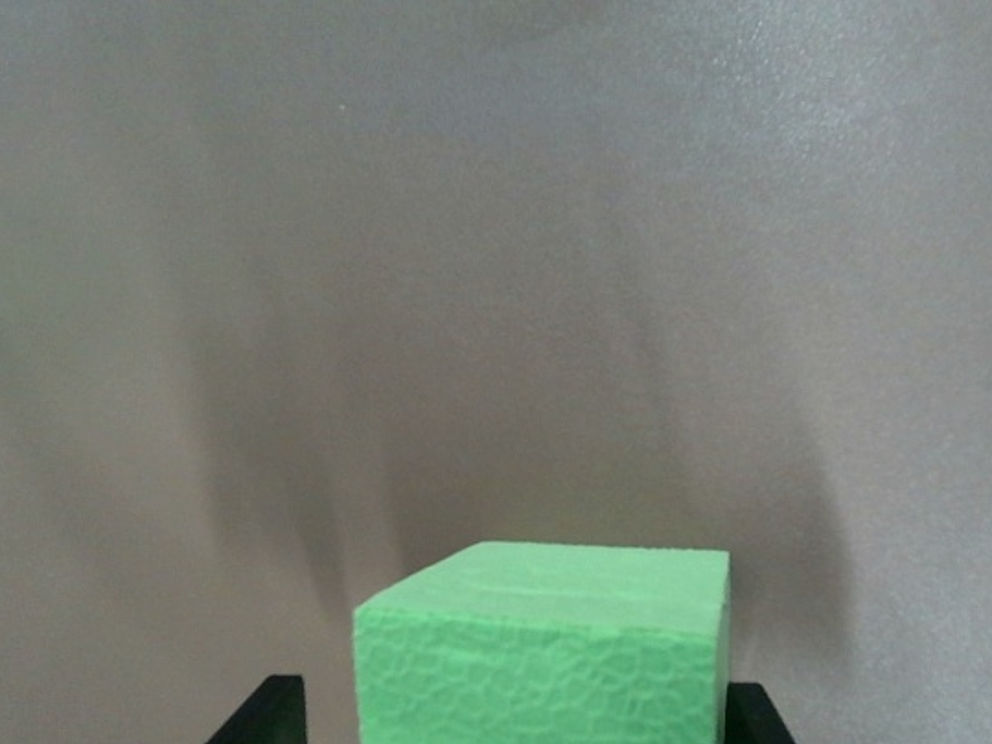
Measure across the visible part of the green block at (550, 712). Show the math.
Real size ≈ 6.0 cm
Opposite edges: (359, 712), (720, 712)
Apparent size = 720 - 359 = 361 px
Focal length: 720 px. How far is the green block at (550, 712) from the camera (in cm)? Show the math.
Depth = focal length * real size / apparent size = 720 * 6.0 / 361 = 12.0 cm
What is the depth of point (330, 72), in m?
0.177
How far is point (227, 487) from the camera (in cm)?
19.4
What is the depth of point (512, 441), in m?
0.172
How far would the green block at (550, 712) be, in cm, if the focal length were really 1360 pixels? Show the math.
Depth = focal length * real size / apparent size = 1360 * 6.0 / 361 = 22.6 cm
